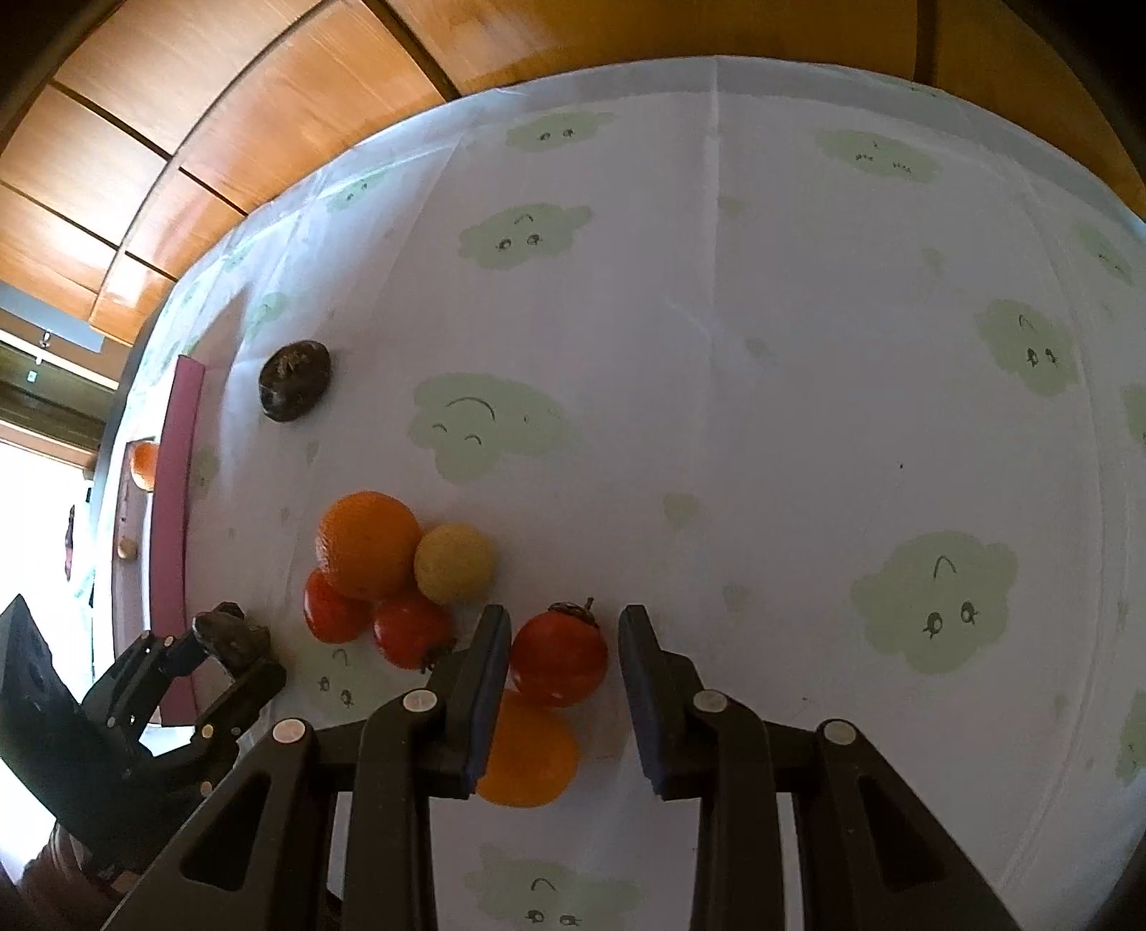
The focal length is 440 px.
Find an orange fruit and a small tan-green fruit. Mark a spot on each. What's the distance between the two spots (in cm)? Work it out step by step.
Orange fruit: pixel (367, 538), depth ~ 13.2 cm
Small tan-green fruit: pixel (455, 561), depth ~ 13.3 cm
Gap across the image ~ 3.1 cm
Depth gap = 13.3 - 13.2 = 0.1 cm
Total distance = sqrt(gap across the image**2 + depth gap**2) = sqrt(3.1**2 + 0.1**2) = 3.1 cm
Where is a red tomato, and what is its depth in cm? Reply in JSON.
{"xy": [336, 619], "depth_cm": 14.4}
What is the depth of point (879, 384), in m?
0.12
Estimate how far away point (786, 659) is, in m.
0.11
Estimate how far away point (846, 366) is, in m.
0.12
